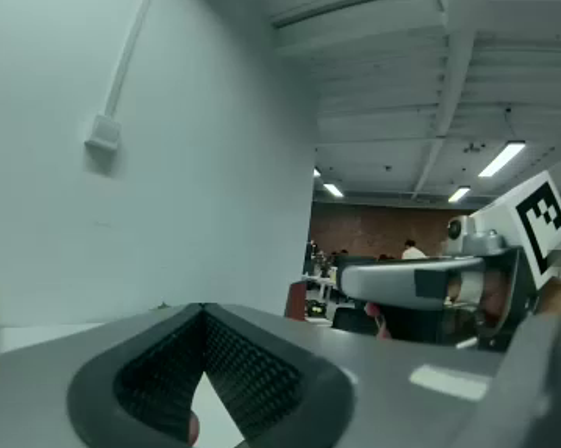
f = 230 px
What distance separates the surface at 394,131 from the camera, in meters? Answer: 2.768 meters.
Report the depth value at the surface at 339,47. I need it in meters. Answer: 1.560 meters.
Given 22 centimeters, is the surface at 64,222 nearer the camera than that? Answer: No.
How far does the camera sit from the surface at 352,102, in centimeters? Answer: 229.0 centimeters.
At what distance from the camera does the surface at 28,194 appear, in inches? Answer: 13.8 inches.
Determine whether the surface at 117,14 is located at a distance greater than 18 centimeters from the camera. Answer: Yes.
